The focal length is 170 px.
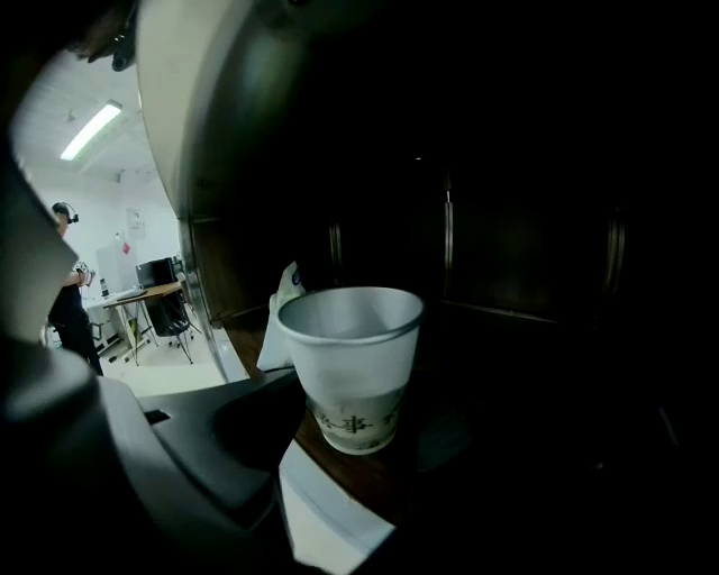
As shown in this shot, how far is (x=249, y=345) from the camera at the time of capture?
0.219m

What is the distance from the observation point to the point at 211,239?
28.7 centimetres

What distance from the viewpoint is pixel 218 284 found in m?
0.308

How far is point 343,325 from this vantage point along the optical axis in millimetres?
97

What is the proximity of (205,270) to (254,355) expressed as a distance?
241 millimetres

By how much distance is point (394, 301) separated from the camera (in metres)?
0.091

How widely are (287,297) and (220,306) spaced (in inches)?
10.52

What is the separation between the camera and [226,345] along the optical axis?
0.721 feet

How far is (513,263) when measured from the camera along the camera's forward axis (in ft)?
0.778

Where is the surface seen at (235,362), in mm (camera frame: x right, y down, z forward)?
(-163, 98, 183)

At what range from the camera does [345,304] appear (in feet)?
0.317

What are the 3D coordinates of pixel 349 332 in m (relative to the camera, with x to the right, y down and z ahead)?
(-0.006, 0.027, 0.097)

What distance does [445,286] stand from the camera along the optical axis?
0.333 m

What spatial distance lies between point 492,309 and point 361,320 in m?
0.312

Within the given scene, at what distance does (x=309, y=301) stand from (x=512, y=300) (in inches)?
13.68

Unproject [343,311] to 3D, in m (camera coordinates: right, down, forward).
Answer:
(-0.009, 0.014, 0.096)

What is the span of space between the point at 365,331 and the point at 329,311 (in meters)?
0.024
